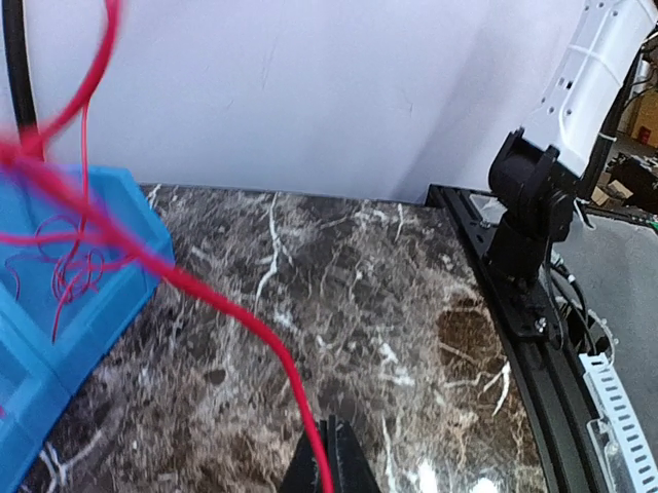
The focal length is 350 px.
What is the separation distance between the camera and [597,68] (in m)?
0.20

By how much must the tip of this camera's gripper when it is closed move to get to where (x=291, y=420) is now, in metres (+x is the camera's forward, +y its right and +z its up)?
(0.125, -0.022, -0.062)

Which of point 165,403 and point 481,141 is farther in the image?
point 481,141

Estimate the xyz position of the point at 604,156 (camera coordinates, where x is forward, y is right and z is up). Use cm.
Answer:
(45.4, 48.5, 15.7)

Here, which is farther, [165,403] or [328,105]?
[328,105]

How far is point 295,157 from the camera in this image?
1.722 feet

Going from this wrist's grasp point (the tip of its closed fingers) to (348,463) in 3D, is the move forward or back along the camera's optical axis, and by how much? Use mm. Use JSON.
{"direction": "back", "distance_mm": 24}

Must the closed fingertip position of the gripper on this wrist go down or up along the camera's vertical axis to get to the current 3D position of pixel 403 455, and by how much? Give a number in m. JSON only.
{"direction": "down", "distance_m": 0.082}

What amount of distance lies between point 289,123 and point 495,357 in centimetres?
40.7

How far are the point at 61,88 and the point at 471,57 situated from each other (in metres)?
0.66

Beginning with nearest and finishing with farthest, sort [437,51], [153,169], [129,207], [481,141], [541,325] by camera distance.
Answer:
[129,207], [541,325], [437,51], [481,141], [153,169]

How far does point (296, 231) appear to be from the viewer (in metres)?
0.40

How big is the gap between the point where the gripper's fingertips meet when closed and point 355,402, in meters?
0.15

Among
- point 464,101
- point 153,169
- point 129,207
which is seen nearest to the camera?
point 129,207

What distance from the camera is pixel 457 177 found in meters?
0.54

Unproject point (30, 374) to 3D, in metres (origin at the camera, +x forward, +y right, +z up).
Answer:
(0.149, -0.171, -0.074)

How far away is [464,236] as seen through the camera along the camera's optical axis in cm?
42.0

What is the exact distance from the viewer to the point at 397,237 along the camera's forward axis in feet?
1.34

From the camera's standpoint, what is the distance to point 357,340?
28.0cm

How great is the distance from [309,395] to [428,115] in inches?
16.54

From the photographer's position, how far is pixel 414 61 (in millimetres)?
431

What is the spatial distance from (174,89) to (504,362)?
54.1 cm

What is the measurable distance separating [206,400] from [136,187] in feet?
0.57

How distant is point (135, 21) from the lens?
1.289 ft

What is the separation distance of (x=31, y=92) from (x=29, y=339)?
55.9 cm

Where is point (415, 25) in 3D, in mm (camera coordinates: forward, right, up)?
(400, 129, 301)

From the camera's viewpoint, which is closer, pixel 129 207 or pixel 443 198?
pixel 129 207
